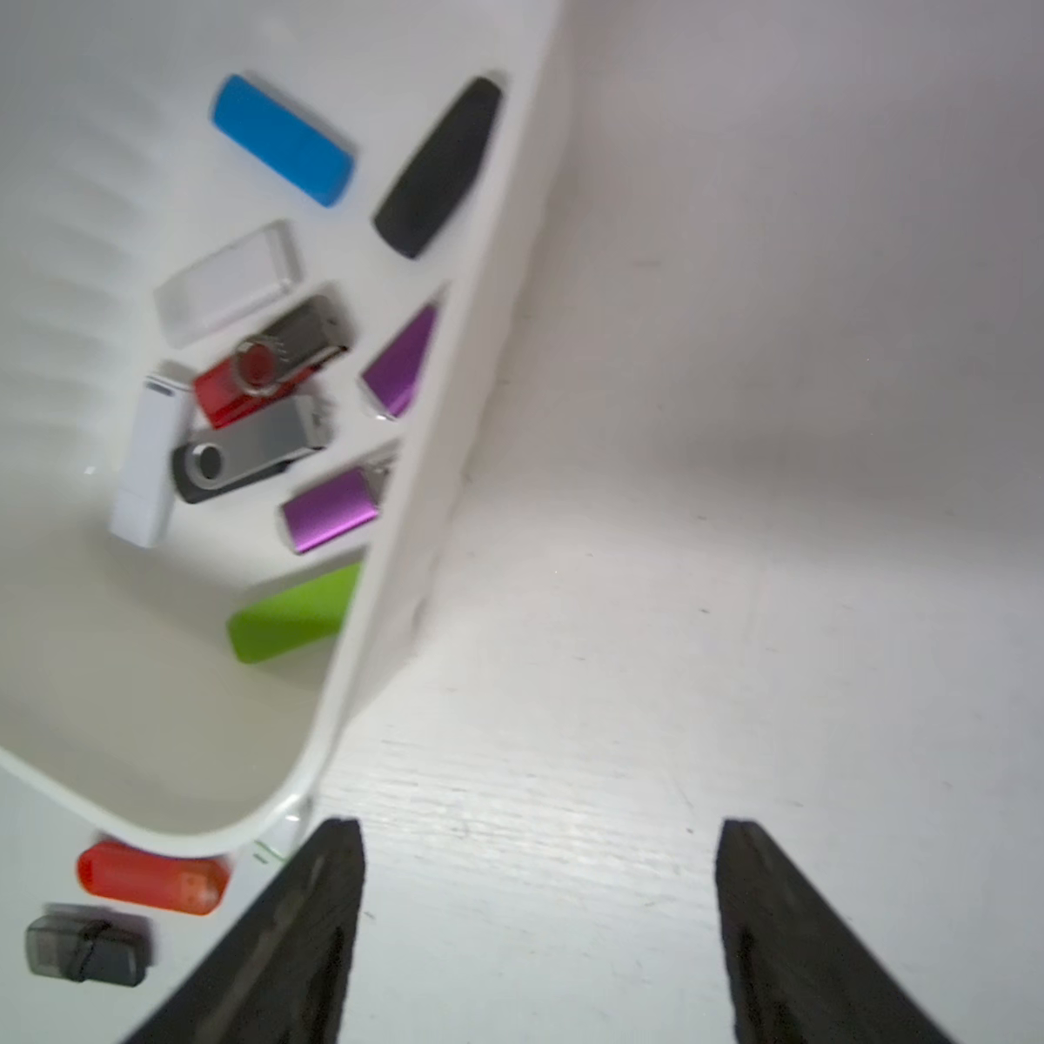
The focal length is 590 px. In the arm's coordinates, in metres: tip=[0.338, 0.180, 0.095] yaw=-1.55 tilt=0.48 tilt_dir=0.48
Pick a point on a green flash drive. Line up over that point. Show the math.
Green flash drive: at (292, 614)
Where the gripper would land: (589, 687)
Error right in the picture ≈ -0.099 m
Error up in the picture ≈ 0.017 m
Picture right, in the arm's axes = (cos(yaw), sin(yaw)) = (cos(-1.55), sin(-1.55)) = (0.021, -1.000)
Picture up, in the arm's axes = (-sin(yaw), cos(yaw)) = (1.000, 0.021)
Move = error right × picture right + error up × picture up = -0.099 × (0.021, -1.000) + 0.017 × (1.000, 0.021) = (0.015, 0.099) m
Goal = tip + move = (0.338, 0.180) + (0.015, 0.099) = (0.353, 0.279) m
Distance to move = √(0.015² + 0.099²) = 0.100 m
Lined up before the move (within 0.02 m)? 0.100 ≥ 0.02, so no
